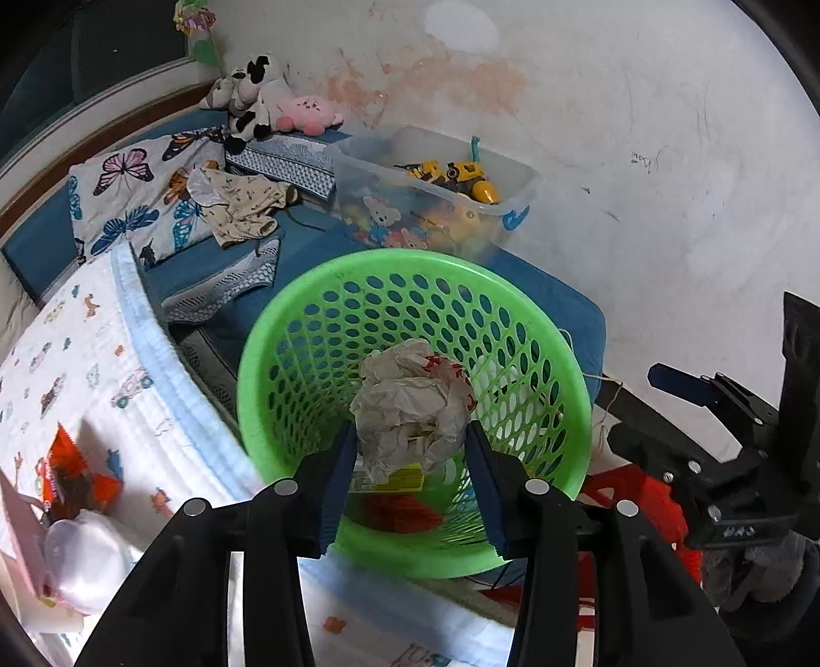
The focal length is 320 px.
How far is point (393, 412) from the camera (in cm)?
11.4
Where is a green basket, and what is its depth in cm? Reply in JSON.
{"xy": [357, 304], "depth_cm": 30.5}
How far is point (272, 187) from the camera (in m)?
0.792
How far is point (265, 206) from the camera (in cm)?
77.9
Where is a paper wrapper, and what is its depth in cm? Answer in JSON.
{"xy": [411, 408], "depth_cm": 11.3}
